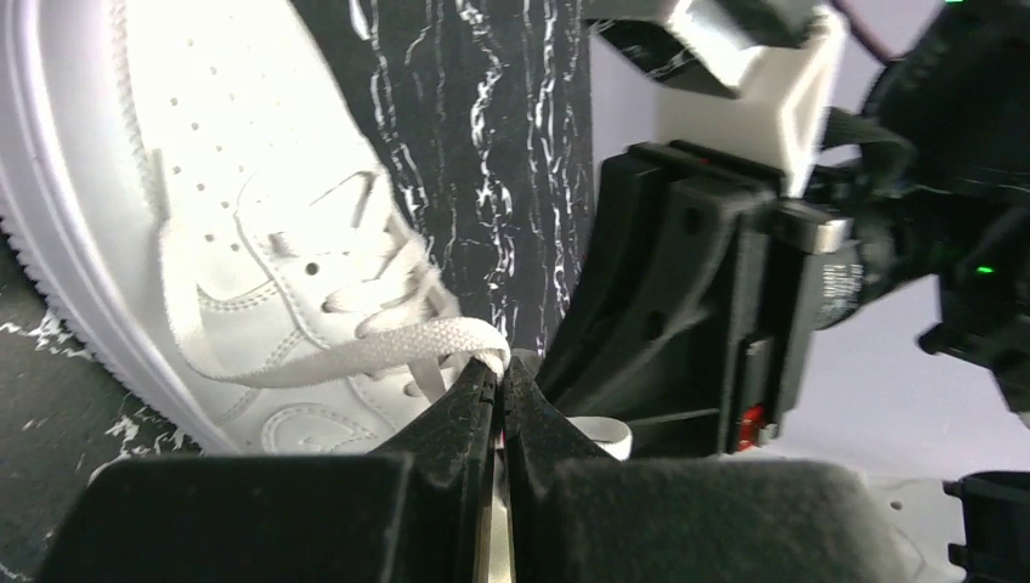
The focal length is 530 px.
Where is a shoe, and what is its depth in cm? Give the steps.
Location: (216, 242)
Opposite edges: (59, 313), (353, 125)
Apparent size = sqrt((353 - 59)**2 + (313 - 125)**2) = 349 px
True size ~ 10.6 cm
Depth = focal length * true size / apparent size = 530 * 10.6 / 349 = 16.1 cm
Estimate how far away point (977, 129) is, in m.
0.158
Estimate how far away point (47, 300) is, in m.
0.155
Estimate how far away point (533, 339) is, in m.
0.521
